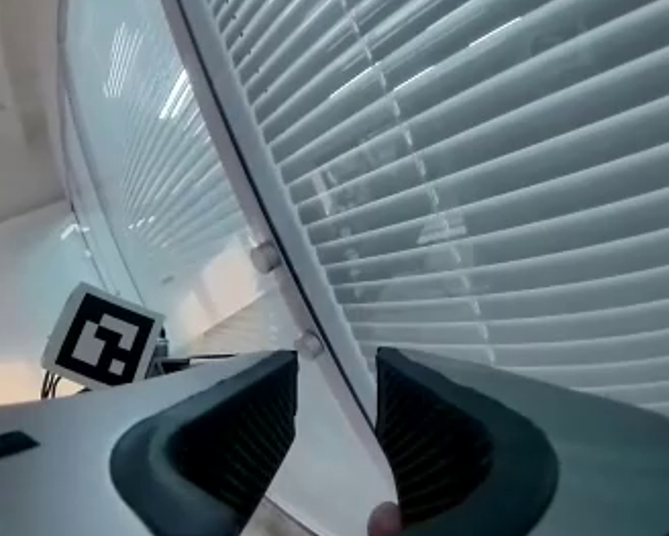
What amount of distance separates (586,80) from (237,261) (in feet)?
1.43

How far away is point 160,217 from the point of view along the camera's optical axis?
60.0 cm

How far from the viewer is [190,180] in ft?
1.42

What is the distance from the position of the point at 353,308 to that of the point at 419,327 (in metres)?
0.07

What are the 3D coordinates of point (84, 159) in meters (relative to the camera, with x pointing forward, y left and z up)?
(1.082, 1.112, 0.424)

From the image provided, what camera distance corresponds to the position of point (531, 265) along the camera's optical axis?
18.3 centimetres

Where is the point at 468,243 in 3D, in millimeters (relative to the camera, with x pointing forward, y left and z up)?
(204, -93, 15)

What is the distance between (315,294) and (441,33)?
26.2cm

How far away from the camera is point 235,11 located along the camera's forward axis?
0.747 feet

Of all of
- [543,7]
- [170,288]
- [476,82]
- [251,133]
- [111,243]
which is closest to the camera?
[543,7]

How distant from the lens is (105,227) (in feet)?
3.86

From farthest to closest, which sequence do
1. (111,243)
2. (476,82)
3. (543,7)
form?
(111,243) > (476,82) > (543,7)

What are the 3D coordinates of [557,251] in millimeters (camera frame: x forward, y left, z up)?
(167, -138, 5)

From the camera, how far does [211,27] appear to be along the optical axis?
0.25m

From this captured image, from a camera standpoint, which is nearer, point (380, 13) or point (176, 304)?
point (380, 13)

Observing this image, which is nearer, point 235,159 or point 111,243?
point 235,159

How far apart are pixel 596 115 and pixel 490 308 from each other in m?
0.15

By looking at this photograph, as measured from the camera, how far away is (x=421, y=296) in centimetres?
25.4

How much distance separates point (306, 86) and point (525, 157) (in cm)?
17.7

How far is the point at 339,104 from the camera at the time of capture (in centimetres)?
21.4

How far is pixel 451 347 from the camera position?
258 millimetres

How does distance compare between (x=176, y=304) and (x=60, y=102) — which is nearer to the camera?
(x=176, y=304)

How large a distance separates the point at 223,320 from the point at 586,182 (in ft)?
1.95
